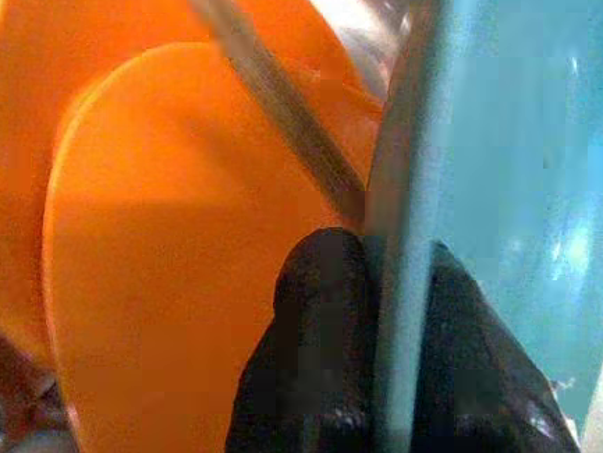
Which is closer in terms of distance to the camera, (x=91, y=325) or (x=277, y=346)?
(x=277, y=346)

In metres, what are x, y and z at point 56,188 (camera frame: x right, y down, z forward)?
(-0.072, -0.011, 0.168)

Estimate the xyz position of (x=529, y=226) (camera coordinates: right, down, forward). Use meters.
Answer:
(0.079, 0.000, 0.190)

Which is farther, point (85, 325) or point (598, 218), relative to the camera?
point (598, 218)

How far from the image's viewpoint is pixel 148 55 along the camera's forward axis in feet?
0.653

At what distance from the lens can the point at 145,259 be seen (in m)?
0.180

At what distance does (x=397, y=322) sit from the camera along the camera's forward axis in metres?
0.063

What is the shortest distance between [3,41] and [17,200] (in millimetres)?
42

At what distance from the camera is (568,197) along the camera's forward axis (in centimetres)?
20.0

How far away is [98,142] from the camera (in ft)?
0.590

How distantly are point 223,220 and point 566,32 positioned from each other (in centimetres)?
12.9

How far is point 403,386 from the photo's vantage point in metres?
0.061

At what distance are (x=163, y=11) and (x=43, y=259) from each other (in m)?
0.098

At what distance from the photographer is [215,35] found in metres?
0.220

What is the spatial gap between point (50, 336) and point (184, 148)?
77mm

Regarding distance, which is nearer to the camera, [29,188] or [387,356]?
[387,356]

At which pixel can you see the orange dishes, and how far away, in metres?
(139, 285), 0.175 metres

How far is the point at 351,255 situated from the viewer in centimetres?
8.0
